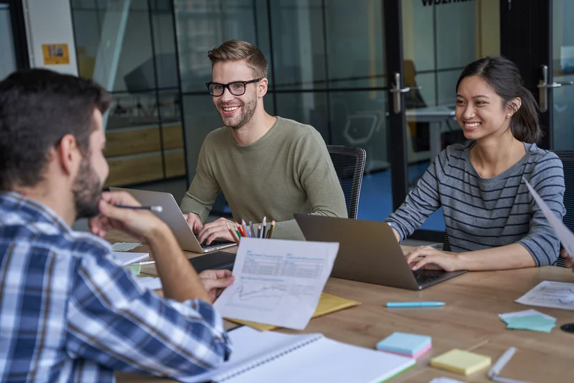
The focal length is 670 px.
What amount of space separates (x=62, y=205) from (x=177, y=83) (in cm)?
508

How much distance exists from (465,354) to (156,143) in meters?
5.62

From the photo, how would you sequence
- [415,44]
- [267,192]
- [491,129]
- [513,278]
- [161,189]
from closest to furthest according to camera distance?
1. [513,278]
2. [491,129]
3. [267,192]
4. [415,44]
5. [161,189]

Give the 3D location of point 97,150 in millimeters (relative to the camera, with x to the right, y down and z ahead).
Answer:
(-313, -68, 1108)

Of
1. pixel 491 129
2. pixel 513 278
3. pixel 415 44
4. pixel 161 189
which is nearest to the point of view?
pixel 513 278

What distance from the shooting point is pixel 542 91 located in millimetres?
3656

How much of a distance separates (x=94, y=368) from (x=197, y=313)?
0.60 feet

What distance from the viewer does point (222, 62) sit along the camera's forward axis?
2.41m

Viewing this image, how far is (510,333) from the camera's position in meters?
1.25

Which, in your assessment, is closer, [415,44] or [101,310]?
[101,310]

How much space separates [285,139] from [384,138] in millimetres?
2112

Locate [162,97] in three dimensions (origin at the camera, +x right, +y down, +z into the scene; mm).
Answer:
(-1151, -871, 6219)

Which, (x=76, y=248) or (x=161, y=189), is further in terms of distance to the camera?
(x=161, y=189)

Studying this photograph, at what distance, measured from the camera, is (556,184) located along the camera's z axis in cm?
185

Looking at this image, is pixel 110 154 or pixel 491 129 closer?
pixel 491 129

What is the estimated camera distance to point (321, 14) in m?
4.61

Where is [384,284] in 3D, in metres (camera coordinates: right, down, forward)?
(0.23, 0.22, 1.60)

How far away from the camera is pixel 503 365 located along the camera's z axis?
1.10m

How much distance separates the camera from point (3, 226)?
3.24ft

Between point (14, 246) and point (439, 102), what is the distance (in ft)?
11.7

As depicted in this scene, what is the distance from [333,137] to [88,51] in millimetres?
2870

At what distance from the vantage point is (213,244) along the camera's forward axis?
84.7 inches

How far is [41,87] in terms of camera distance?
1.04 meters
